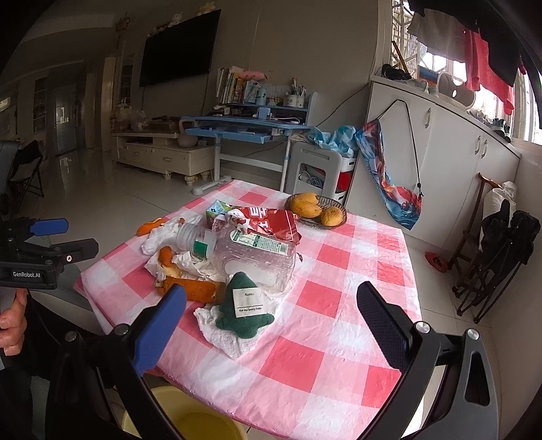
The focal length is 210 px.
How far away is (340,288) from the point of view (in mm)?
293

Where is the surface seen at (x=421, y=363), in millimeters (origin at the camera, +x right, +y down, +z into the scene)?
(50, 45, 44)

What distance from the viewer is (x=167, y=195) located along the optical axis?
1.441m

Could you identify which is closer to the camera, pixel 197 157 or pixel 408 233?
pixel 408 233

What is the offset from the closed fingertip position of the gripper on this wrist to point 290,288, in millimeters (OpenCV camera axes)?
(26, 50, 156)

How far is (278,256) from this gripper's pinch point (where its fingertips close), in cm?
12.4

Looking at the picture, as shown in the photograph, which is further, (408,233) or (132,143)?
(132,143)

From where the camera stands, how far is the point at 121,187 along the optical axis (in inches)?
59.22

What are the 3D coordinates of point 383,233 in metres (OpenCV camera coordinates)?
(0.270, 0.014, 0.448)

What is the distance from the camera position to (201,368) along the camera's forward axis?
167 millimetres

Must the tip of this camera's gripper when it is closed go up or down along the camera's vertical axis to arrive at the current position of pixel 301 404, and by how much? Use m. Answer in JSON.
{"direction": "down", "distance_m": 0.134}

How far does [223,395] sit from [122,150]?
8.701 feet

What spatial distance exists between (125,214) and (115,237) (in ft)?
0.855

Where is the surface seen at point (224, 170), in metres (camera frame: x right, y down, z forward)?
(-0.417, -0.512, 1.791)

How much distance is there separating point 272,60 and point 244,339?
1.747 m

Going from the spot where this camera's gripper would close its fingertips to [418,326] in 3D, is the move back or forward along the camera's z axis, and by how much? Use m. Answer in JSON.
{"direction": "back", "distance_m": 0.067}

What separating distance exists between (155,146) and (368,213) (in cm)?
186.1

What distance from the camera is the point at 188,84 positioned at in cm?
159.7

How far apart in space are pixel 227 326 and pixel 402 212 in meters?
1.209

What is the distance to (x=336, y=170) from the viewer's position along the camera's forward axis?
112.9 cm

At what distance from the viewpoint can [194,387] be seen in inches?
5.78

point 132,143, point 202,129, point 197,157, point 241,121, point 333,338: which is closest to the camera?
point 333,338

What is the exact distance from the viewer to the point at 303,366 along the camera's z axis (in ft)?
0.603

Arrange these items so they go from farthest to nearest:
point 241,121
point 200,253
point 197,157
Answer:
point 197,157 > point 241,121 > point 200,253

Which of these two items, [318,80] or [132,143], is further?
[132,143]

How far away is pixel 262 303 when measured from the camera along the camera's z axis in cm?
21.7

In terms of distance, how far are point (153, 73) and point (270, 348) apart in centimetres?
272.0
